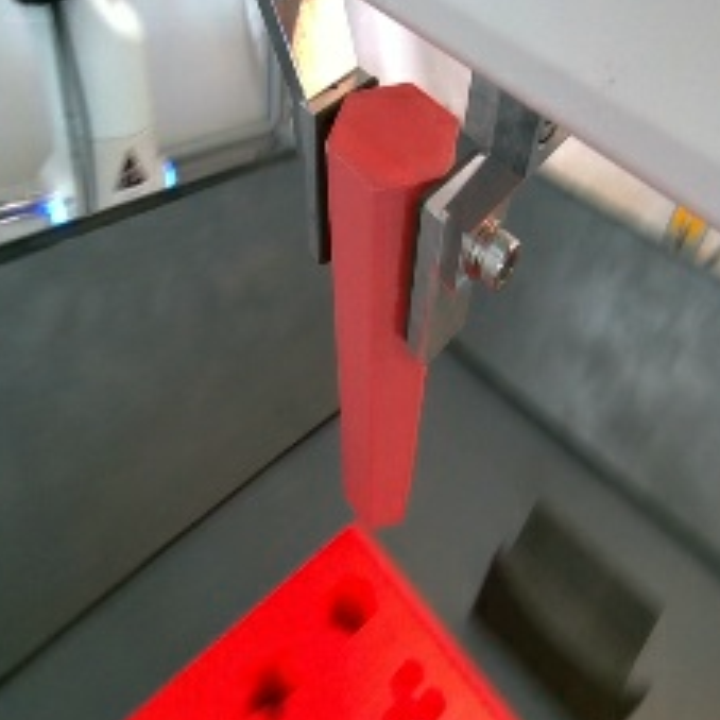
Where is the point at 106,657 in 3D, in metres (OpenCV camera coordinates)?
(-0.191, 0.168, 0.363)

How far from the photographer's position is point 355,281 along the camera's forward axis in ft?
0.461

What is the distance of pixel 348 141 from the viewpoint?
0.119 metres

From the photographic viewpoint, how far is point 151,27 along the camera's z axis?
88.1 cm

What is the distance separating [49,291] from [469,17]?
0.393m

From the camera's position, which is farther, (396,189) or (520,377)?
(520,377)

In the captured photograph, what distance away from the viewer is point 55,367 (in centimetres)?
37.8

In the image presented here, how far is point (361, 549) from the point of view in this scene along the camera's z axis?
0.394 meters

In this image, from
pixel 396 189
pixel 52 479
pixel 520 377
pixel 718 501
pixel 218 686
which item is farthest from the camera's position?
pixel 520 377

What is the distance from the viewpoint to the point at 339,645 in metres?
0.345

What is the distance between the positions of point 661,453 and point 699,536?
0.070m

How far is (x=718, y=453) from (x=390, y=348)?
1.670 feet

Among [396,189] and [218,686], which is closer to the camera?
[396,189]

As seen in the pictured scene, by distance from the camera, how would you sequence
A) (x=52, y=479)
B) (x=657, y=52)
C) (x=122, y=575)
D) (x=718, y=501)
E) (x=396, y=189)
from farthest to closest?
(x=718, y=501), (x=122, y=575), (x=52, y=479), (x=396, y=189), (x=657, y=52)

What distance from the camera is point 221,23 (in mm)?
971

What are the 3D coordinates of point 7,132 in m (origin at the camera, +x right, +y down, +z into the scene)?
(-0.543, -0.264, 0.761)

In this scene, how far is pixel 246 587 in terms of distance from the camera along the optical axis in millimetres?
415

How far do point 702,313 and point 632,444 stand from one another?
0.130 metres

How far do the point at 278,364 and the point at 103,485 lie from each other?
0.182 meters

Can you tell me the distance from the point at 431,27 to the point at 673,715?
0.475 metres

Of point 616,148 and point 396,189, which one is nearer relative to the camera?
point 616,148

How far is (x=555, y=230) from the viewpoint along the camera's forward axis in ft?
2.049

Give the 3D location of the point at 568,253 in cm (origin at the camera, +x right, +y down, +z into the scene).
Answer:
(25.3, -9.7, 61.2)
